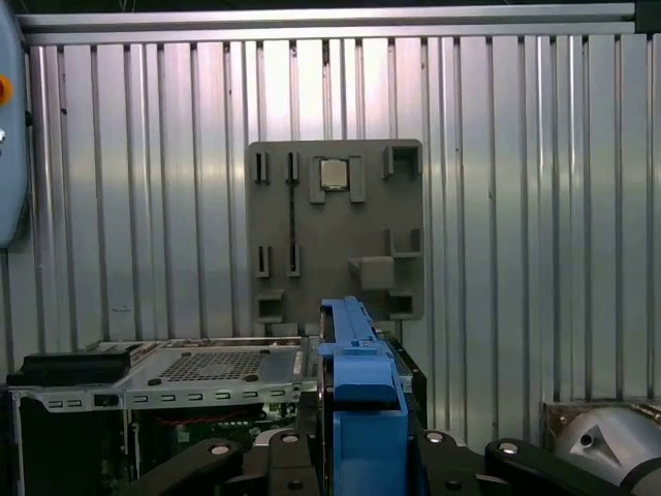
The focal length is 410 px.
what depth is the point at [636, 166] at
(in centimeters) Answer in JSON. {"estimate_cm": 50.1}
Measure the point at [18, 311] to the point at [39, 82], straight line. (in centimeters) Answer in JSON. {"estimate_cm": 27.9}
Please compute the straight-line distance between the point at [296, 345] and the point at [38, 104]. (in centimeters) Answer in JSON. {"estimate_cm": 42.1}
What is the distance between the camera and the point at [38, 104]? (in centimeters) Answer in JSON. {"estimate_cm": 48.5}
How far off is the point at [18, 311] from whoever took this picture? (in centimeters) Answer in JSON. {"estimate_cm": 49.4}
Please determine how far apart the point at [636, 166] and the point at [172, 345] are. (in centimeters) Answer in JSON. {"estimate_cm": 59.7}
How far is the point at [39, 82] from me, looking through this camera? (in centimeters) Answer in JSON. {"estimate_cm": 48.5}
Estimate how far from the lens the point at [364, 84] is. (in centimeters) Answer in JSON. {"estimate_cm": 49.4}
